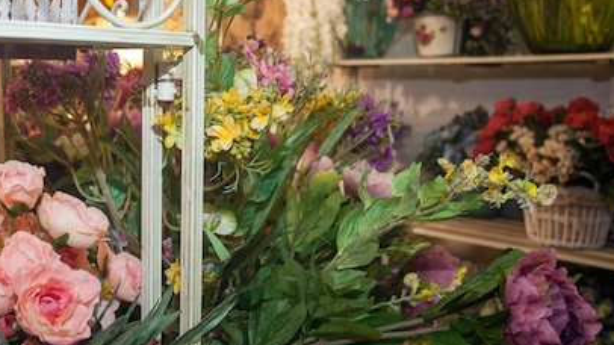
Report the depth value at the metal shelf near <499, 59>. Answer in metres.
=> ~1.95 metres
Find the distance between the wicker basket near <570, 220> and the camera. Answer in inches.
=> ~71 inches
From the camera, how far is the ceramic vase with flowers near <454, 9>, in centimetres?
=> ~202 centimetres
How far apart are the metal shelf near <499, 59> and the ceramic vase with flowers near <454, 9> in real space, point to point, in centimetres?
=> ~15 centimetres
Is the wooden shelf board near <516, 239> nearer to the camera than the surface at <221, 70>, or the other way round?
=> the surface at <221, 70>
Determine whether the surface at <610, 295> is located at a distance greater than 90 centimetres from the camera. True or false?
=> true
